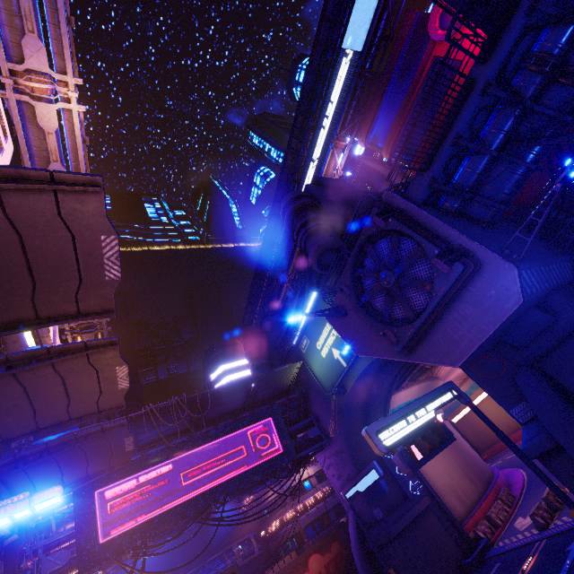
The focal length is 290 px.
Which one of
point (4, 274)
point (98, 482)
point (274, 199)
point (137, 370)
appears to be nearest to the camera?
point (4, 274)

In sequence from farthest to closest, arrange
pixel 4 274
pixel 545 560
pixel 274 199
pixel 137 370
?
pixel 137 370, pixel 274 199, pixel 545 560, pixel 4 274

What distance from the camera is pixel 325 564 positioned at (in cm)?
3559

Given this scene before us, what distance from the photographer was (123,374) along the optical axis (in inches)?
390

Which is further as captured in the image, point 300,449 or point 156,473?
point 300,449

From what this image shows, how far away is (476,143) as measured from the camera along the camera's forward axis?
33.6ft

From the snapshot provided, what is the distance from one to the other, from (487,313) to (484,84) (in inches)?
281

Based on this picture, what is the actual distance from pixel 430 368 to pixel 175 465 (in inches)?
918

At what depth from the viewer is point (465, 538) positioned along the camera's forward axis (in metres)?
20.8

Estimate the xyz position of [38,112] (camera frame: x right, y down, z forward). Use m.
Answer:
(-11.08, -7.77, 12.78)

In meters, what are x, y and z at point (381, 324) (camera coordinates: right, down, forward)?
(3.84, 1.51, 11.66)

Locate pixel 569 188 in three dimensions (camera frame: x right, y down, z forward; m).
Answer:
(12.50, -4.34, 12.68)

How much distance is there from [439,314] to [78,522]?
21.8 m

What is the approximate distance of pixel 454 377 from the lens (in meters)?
47.0

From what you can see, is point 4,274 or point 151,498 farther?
point 151,498

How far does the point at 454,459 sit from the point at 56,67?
39.9 meters

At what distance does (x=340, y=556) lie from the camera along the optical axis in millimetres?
36625

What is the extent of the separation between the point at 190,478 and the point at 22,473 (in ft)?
35.9

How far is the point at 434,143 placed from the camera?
10.4 metres

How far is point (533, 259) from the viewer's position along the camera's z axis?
9609mm

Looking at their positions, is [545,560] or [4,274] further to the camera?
[545,560]

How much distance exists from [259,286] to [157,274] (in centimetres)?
3546

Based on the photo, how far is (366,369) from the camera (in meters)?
21.0
